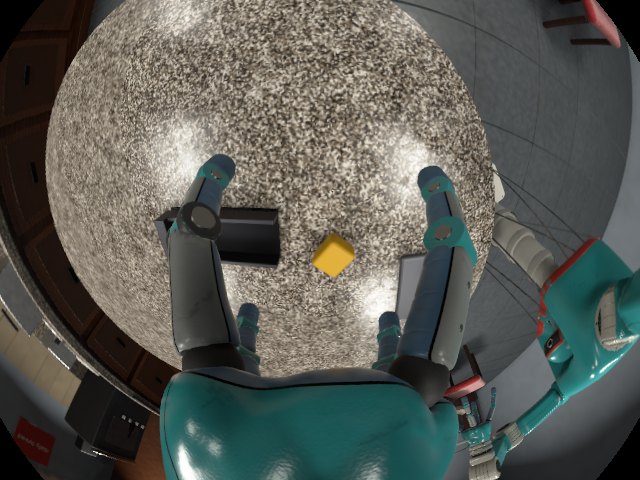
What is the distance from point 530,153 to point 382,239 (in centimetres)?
152.3

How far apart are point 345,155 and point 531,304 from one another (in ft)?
9.975

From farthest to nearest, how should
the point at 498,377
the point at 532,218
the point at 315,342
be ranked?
the point at 498,377
the point at 532,218
the point at 315,342

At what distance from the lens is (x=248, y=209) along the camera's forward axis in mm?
414

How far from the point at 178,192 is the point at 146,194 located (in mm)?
107

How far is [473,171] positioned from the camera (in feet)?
1.155

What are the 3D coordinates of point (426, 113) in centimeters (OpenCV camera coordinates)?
(18.4, -21.9, 30.7)

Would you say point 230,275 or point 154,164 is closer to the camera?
point 154,164

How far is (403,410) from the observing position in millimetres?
24

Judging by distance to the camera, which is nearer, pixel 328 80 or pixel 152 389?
pixel 328 80

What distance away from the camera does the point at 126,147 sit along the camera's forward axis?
340mm

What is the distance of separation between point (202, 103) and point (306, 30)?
8.77 inches

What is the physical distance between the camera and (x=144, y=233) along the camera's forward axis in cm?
46.3

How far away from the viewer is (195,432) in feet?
0.074

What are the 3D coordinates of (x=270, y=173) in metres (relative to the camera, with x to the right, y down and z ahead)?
(-0.090, -0.121, 0.381)

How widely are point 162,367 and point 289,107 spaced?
3344 mm

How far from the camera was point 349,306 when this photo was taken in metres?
0.554

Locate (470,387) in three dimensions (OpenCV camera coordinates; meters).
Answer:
(1.740, 1.705, 1.720)

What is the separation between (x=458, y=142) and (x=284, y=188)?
0.342m

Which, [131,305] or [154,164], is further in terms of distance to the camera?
[131,305]

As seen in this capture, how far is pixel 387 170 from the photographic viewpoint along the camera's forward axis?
0.369 metres

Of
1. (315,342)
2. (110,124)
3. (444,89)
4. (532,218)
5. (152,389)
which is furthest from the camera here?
(152,389)

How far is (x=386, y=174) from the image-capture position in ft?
1.223
